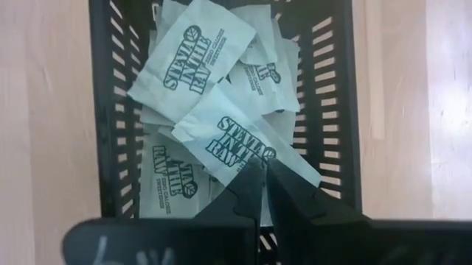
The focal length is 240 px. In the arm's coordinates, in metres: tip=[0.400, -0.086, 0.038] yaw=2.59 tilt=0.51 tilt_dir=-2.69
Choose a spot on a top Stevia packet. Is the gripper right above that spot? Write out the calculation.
Top Stevia packet: at (243, 143)
Where the gripper would land: (232, 165)
Offset right in the image ≈ -0.007 m (measured parallel to the ground, though from here the point appears right of the landing spot)
Offset up in the image ≈ 0.013 m
Image right, in the arm's axes = (cos(yaw), sin(yaw)) = (cos(2.59), sin(2.59)) = (-0.852, 0.524)
Image up, in the arm's axes = (-sin(yaw), cos(yaw)) = (-0.524, -0.852)
Move = offset right × image right + offset up × image up = -0.007 × (-0.852, 0.524) + 0.013 × (-0.524, -0.852) = (-0.001, -0.015) m
Goal = tip + move = (0.400, -0.086) + (-0.001, -0.015) = (0.399, -0.101) m
Length of the move = √((-0.001)² + (-0.015)²) = 0.015 m
Lined up (within 0.02 m)? 0.015 < 0.02, so yes
